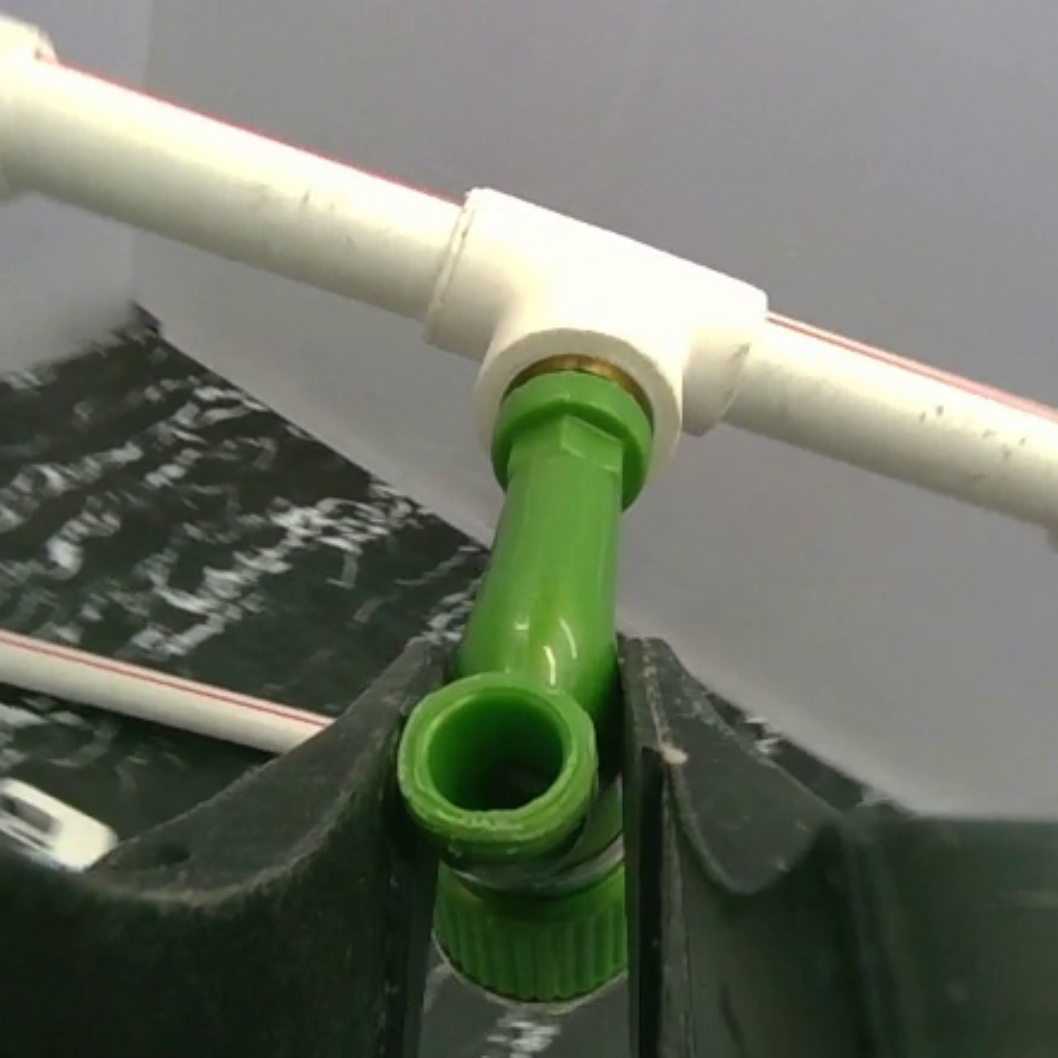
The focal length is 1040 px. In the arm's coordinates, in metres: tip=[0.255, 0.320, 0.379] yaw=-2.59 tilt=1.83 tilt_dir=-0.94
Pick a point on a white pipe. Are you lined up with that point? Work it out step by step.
White pipe: pixel (104, 147)
Going straight down, the gripper lands at: (533, 662)
Offset right in the picture ≈ -0.093 m
Offset up in the picture ≈ 0.088 m
Picture right, in the arm's axes = (cos(yaw), sin(yaw)) = (cos(-2.59), sin(-2.59)) = (-0.852, -0.524)
Picture up, in the arm's axes = (-sin(yaw), cos(yaw)) = (0.524, -0.852)
Move = offset right × picture right + offset up × picture up = -0.093 × (-0.852, -0.524) + 0.088 × (0.524, -0.852) = (0.125, -0.026) m
Target = tip + move = (0.255, 0.320) + (0.125, -0.026) = (0.380, 0.294) m
Distance to move = √(0.125² + (-0.026)²) = 0.128 m
Lined up (within 0.02 m)? 0.128 ≥ 0.02, so no
